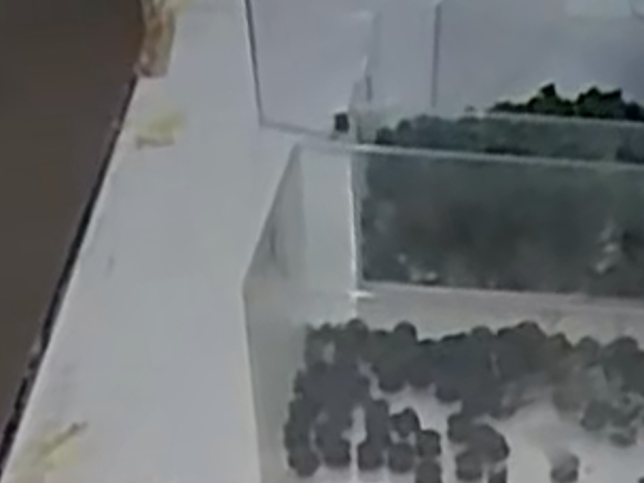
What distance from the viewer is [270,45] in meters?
0.640

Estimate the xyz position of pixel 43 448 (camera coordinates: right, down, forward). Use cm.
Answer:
(-8.1, 6.1, 45.0)

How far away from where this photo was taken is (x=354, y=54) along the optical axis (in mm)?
671

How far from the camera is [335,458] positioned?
0.444 metres

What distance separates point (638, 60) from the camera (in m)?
0.750

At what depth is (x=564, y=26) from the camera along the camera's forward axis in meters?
0.706

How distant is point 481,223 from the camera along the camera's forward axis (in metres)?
0.509

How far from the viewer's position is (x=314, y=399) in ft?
1.501

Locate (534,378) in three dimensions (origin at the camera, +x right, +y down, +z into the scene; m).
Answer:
(0.068, 0.044, 0.467)

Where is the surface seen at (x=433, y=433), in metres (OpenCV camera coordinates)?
(0.033, 0.058, 0.444)

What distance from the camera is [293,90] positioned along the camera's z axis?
653 mm

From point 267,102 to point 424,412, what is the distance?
0.725 feet

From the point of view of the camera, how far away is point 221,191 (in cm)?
64.6
